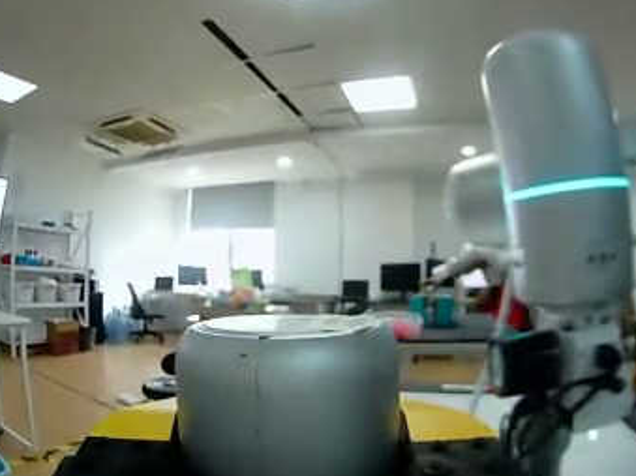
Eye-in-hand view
In this image, the depth of the spot at pixel column 102, row 135 is roughly 4.10 metres.
In this image, the depth of the spot at pixel column 556, row 14 is roughly 1.97 metres.
In this image, the depth of the spot at pixel column 8, row 235 is roughly 3.53 metres.
In this image, the depth of the spot at pixel column 469, row 32 is roughly 2.37 metres.
In this image, the depth of the spot at pixel column 212, row 115 is roughly 3.84 metres.
